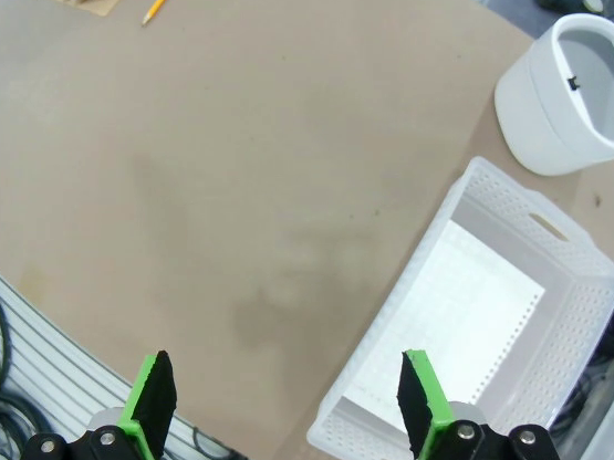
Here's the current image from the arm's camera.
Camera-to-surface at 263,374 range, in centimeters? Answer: I'd estimate 39.0 cm.
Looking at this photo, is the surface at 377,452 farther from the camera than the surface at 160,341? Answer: no
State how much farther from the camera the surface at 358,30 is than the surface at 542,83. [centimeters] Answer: Roughly 11.5 cm.
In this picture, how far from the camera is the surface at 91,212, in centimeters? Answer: Roughly 40.4 cm.
